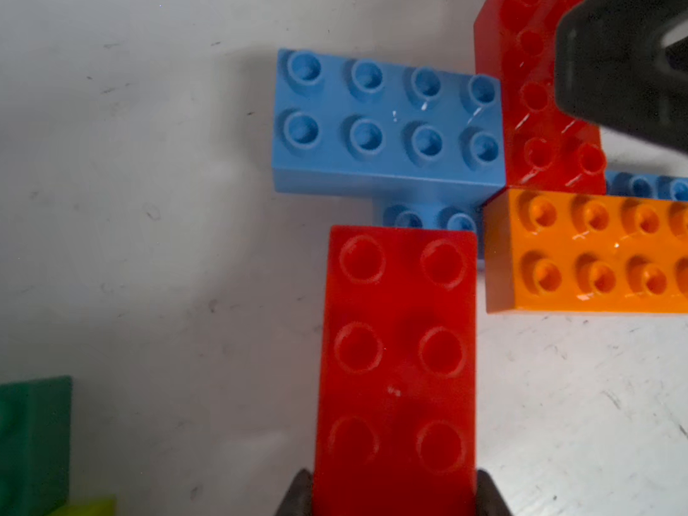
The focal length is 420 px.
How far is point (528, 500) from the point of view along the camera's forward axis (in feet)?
0.447

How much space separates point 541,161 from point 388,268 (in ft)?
0.203

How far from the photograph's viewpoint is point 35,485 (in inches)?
4.48

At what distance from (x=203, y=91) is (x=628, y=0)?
5.16 inches

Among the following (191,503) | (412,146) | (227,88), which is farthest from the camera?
(227,88)

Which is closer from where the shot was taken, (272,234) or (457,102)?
(457,102)

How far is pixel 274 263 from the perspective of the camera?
0.471ft

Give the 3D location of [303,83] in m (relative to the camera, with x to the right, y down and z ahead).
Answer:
(-0.010, -0.042, 0.109)

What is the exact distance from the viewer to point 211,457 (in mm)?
132

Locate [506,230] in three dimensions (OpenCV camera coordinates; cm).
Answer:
(4.5, -0.7, 11.3)

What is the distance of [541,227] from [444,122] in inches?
1.49

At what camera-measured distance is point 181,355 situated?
137 mm

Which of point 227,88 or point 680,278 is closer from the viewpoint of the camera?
point 680,278

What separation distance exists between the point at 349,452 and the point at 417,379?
1.8 cm

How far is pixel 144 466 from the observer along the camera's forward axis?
0.131m

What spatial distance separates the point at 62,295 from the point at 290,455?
8.2 cm

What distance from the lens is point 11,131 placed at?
144mm

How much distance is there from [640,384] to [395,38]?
0.152m

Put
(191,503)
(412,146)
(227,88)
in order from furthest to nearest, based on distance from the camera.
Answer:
(227,88) > (191,503) > (412,146)

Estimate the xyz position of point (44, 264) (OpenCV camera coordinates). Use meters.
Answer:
(-0.088, 0.002, 0.138)

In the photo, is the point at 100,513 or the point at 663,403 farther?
the point at 663,403

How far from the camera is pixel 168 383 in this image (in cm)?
13.5

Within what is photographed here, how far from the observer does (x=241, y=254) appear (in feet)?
0.470
